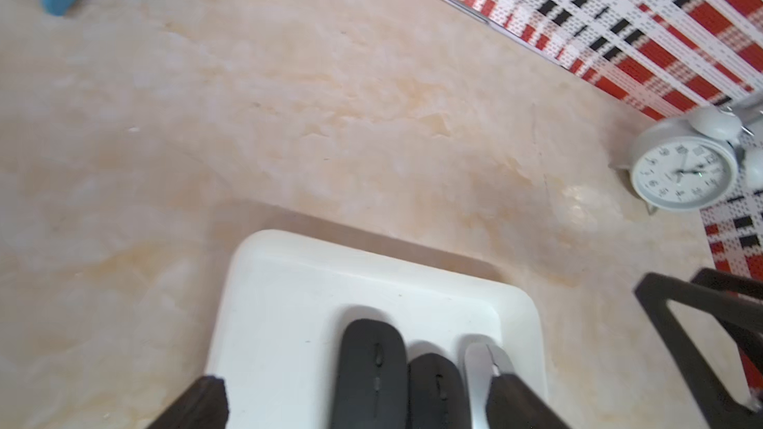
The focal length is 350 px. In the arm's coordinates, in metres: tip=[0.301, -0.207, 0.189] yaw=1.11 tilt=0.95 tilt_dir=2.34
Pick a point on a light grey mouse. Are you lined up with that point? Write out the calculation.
Light grey mouse: at (485, 360)
Spot straight below the gripper: (247, 372)
Gap right in the picture: about 0.195 m
Gap up in the picture: about 0.006 m
Picture right, in the arm's axes = (cos(yaw), sin(yaw)) = (cos(1.11), sin(1.11)) = (0.445, 0.896)
Picture up, in the arm's axes = (-sin(yaw), cos(yaw)) = (-0.896, 0.445)
Move = gap right * picture right + gap up * picture up = 0.195 * (0.445, 0.896) + 0.006 * (-0.896, 0.445) = (0.081, 0.177) m
New position = tip + move = (0.301, -0.207) + (0.081, 0.177) = (0.382, -0.030) m
Length of the move = sqrt(0.081^2 + 0.177^2) = 0.195 m
Lined up (within 0.02 m)? 0.195 >= 0.02, so no
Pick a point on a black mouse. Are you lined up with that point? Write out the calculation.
Black mouse: at (371, 384)
Spot straight below the gripper: (247, 372)
Gap right in the picture: about 0.081 m
Gap up in the picture: about -0.008 m
Picture right, in the arm's axes = (cos(yaw), sin(yaw)) = (cos(1.11), sin(1.11)) = (0.445, 0.896)
Picture up, in the arm's axes = (-sin(yaw), cos(yaw)) = (-0.896, 0.445)
Move = gap right * picture right + gap up * picture up = 0.081 * (0.445, 0.896) + (-0.008) * (-0.896, 0.445) = (0.043, 0.069) m
New position = tip + move = (0.301, -0.207) + (0.043, 0.069) = (0.344, -0.138) m
Length of the move = sqrt(0.043^2 + 0.069^2) = 0.081 m
Lined up (within 0.02 m)? 0.081 >= 0.02, so no
